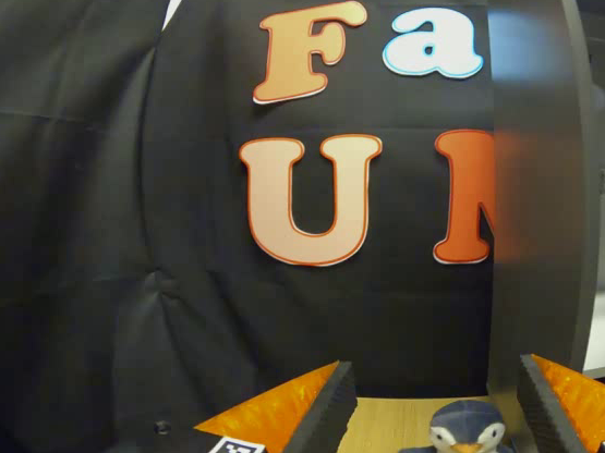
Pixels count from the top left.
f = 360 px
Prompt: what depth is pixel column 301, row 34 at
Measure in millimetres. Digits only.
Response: 708

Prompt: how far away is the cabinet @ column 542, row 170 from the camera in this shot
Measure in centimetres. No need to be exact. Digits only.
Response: 29

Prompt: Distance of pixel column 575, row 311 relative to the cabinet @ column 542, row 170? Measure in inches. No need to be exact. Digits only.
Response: 7

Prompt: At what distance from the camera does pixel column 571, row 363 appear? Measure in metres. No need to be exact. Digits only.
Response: 0.21

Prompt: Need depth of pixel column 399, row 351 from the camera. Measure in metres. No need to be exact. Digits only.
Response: 0.68

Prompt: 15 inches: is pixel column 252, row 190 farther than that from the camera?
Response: yes

